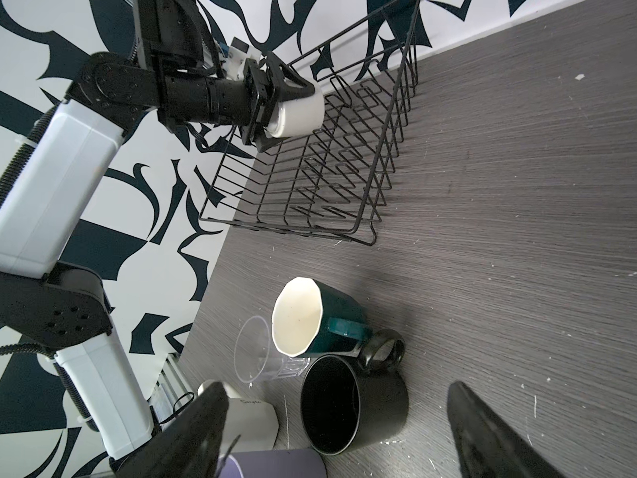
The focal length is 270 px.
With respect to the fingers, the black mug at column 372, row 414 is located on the right.
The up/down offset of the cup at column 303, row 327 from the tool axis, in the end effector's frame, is 6.4 inches down.
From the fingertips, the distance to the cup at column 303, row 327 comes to 10.4 inches.
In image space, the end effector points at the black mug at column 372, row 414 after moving down.
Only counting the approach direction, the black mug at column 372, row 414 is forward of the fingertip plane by 3.8 inches.
